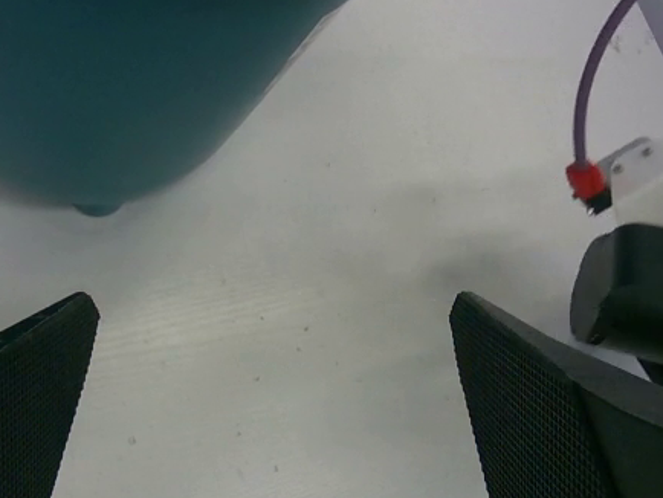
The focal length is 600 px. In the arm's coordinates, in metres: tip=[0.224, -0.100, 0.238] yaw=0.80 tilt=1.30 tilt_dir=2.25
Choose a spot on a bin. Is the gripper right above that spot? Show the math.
Bin: at (86, 20)
Spot straight below the gripper: (114, 428)
Error right in the image ~ -0.054 m
Error up in the image ~ 0.095 m
Image right, in the arm's axes = (cos(yaw), sin(yaw)) = (cos(0.80), sin(0.80)) = (0.697, 0.717)
Image up, in the arm's axes = (-sin(yaw), cos(yaw)) = (-0.717, 0.697)
Move = error right * image right + error up * image up = -0.054 * (0.697, 0.717) + 0.095 * (-0.717, 0.697) = (-0.106, 0.027) m
Goal = tip + move = (0.224, -0.100) + (-0.106, 0.027) = (0.118, -0.073) m
Length of the move = sqrt((-0.106)**2 + 0.027**2) = 0.109 m
Lined up (within 0.02 m)? 0.109 >= 0.02, so no
